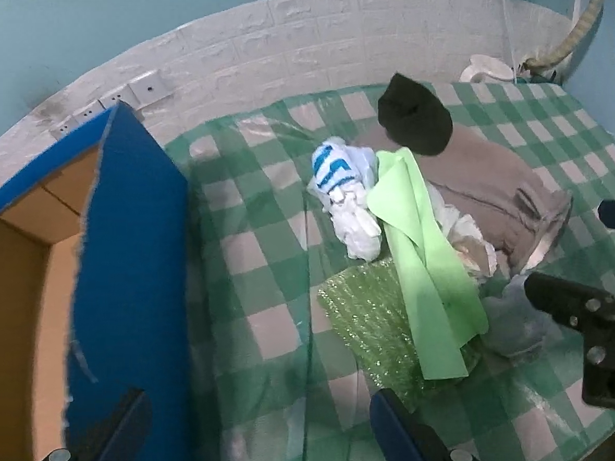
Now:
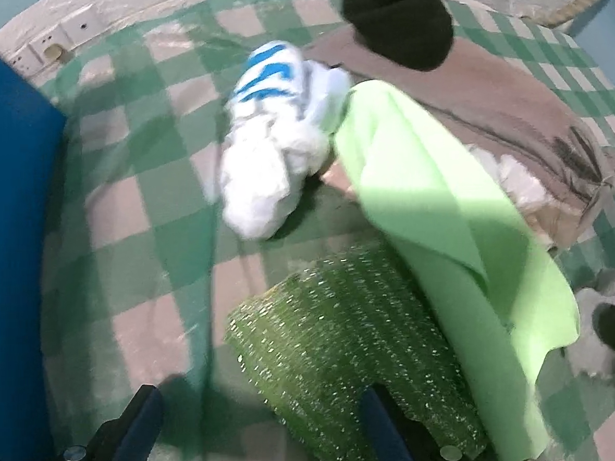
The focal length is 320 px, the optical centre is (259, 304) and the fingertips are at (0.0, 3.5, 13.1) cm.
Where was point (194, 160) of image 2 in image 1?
[290, 222]
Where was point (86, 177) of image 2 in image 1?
[218, 229]
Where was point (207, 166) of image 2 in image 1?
[300, 227]
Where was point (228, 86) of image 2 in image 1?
[305, 170]
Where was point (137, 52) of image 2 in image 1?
[234, 136]
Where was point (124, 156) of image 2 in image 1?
[242, 216]
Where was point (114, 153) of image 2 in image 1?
[235, 214]
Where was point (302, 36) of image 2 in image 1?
[350, 129]
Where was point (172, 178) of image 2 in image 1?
[277, 233]
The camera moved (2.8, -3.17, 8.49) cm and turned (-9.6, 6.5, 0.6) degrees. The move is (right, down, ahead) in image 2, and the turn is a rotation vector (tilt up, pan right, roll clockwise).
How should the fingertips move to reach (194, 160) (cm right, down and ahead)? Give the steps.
Match in image 1: (290, 222)
Lens distortion: too large to triangulate
Depth by eye: about 13.9 cm
Right of the camera: about -3.1 cm
Down from the camera: about -6.8 cm
Offset = (right, down, depth) - fingertips = (-3.1, -6.8, 13.9) - (0.0, 3.5, 13.1) = (-3.1, -10.3, 0.8) cm
Between the fingers? no
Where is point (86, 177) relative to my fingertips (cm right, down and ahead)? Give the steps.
Match in image 1: (218, 229)
Lens distortion: too large to triangulate
Depth by eye: about 13.6 cm
Right of the camera: about -8.8 cm
Down from the camera: about -6.4 cm
Offset = (right, down, depth) - fingertips = (-8.8, -6.4, 13.6) - (0.0, 3.5, 13.1) = (-8.8, -9.9, 0.5) cm
Between the fingers? no
